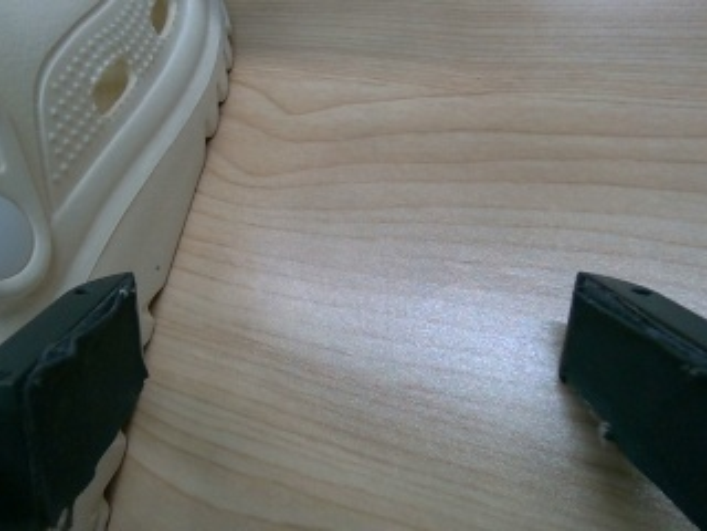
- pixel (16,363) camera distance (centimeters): 5.9
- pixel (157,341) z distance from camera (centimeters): 12.9
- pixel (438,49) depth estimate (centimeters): 15.4
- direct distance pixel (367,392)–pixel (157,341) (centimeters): 6.0
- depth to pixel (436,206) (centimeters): 13.0
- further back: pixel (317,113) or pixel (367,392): pixel (317,113)
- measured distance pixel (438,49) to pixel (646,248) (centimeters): 8.5
